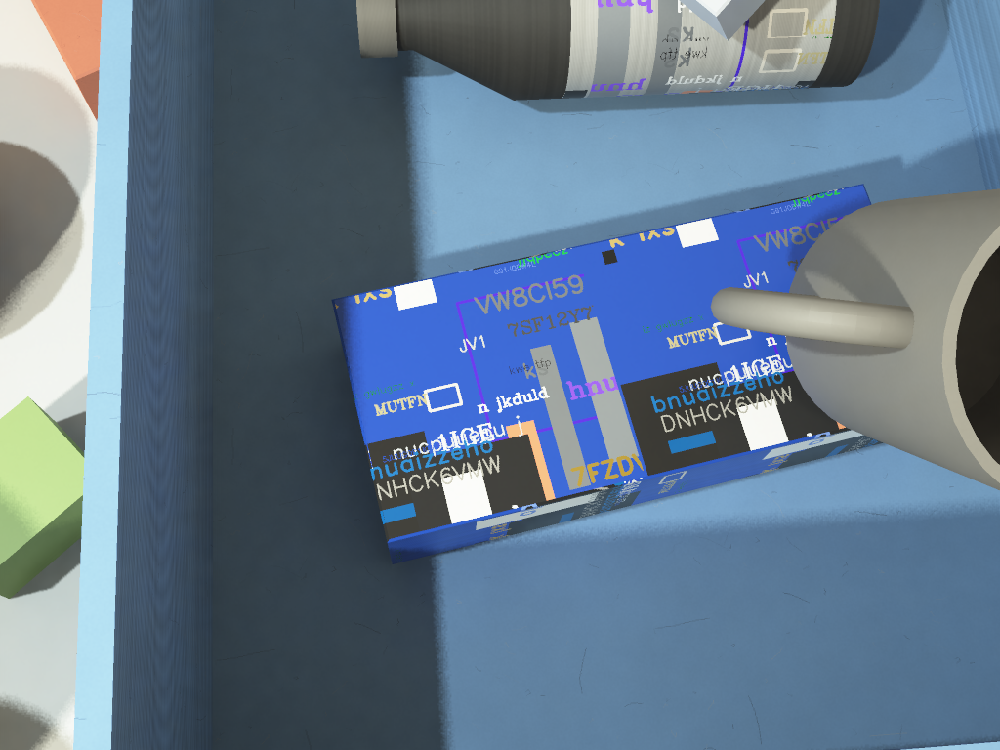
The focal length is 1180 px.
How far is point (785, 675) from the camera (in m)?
0.38
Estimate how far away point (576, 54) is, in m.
0.40
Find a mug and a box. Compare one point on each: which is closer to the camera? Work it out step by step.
Mug: at (916, 329), depth ≈ 26.8 cm
Box: at (583, 378), depth ≈ 36.7 cm
Depths: 26.8 < 36.7
Answer: mug
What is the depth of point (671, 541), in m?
0.39
